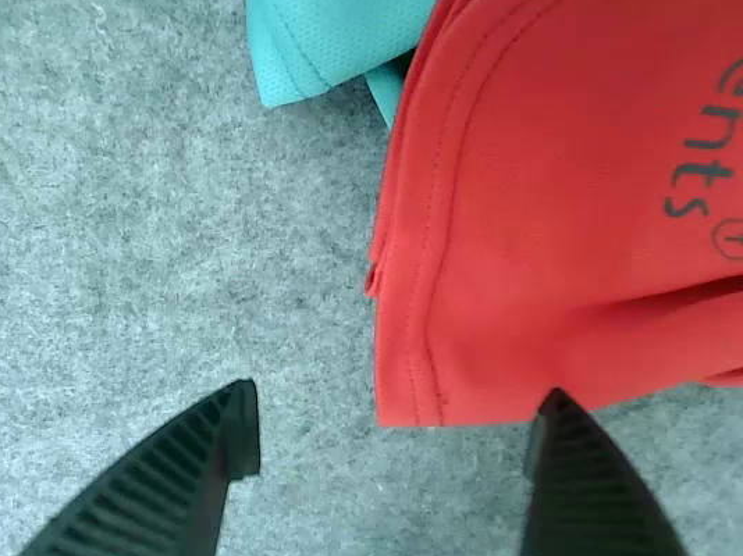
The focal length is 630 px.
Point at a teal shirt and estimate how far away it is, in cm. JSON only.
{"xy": [326, 31], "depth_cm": 13.4}
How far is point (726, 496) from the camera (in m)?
0.235
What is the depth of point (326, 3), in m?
0.129
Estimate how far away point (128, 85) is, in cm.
16.2
